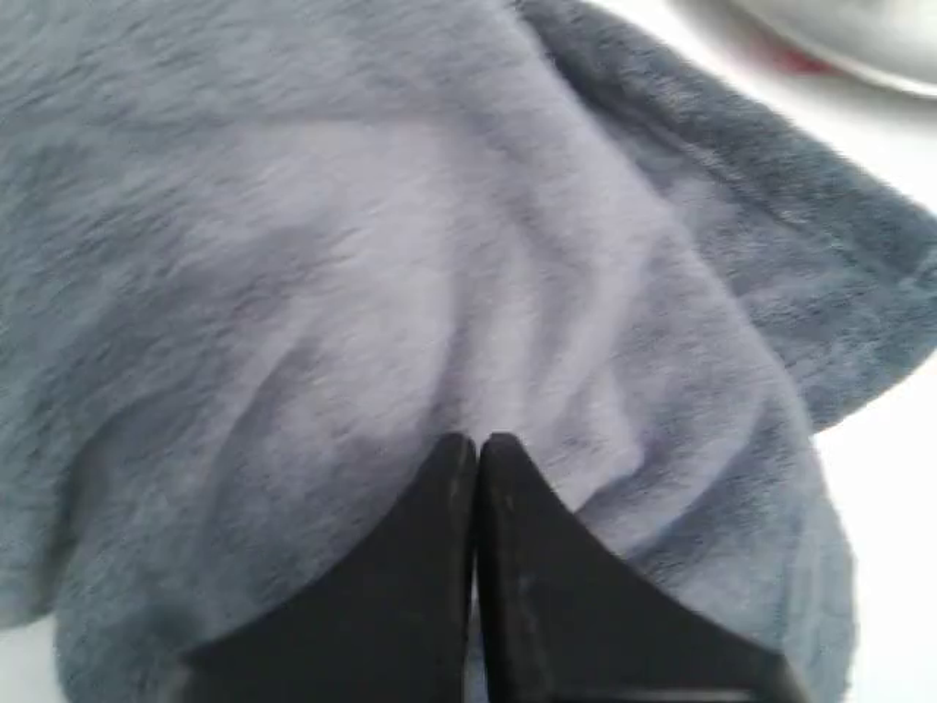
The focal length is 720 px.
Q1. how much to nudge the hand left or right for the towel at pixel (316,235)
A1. 2.9 cm left, roughly.

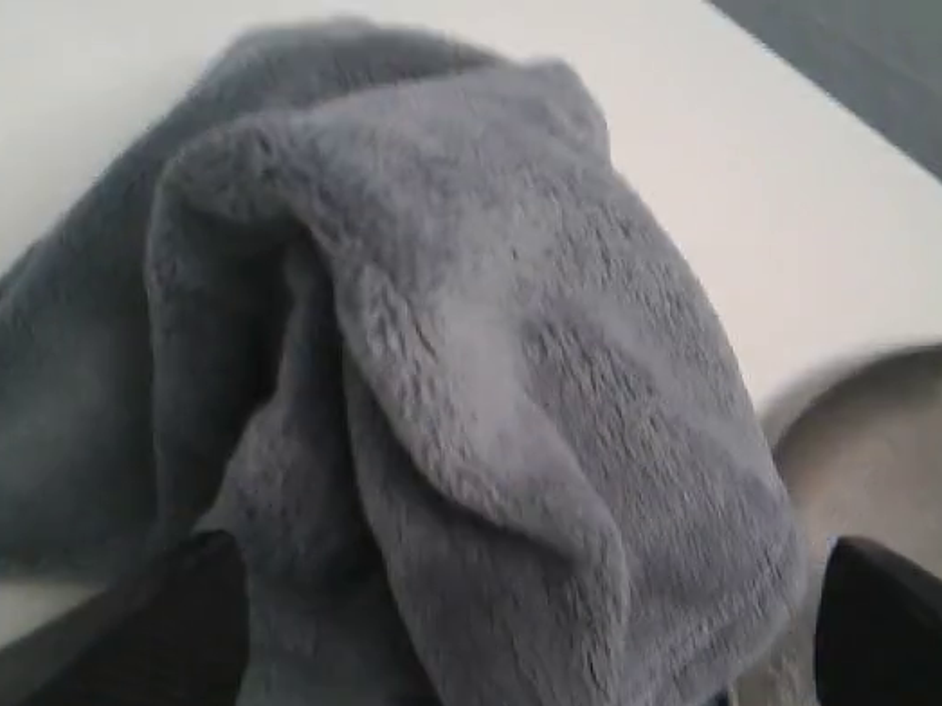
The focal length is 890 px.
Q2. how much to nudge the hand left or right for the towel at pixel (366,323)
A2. 2.9 cm left, roughly.

